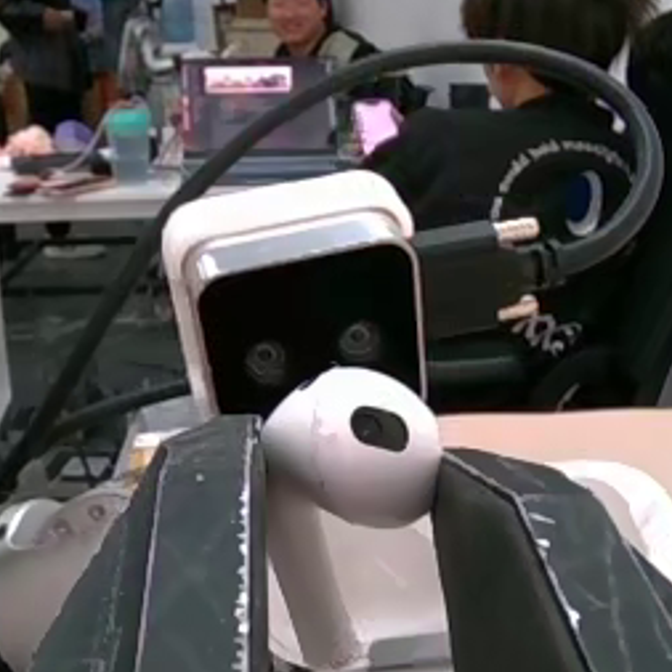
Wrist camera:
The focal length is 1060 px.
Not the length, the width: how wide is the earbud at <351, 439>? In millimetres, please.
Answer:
17 millimetres
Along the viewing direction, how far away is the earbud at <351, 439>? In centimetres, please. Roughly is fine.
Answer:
It's 10 centimetres away.
